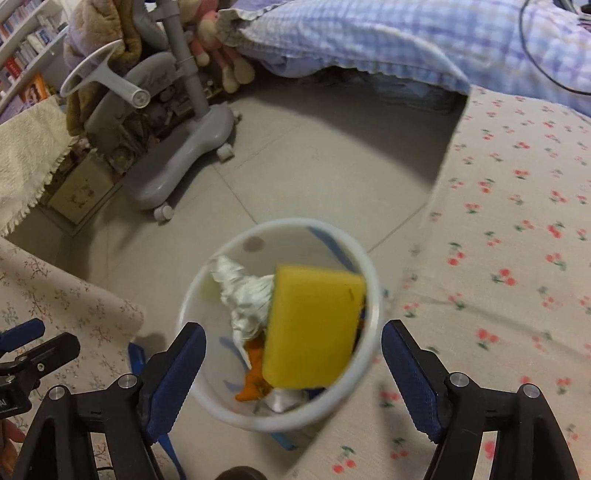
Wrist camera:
How much jaw opening does the yellow sponge require in cm? Answer in JSON.
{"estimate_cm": 6.1}

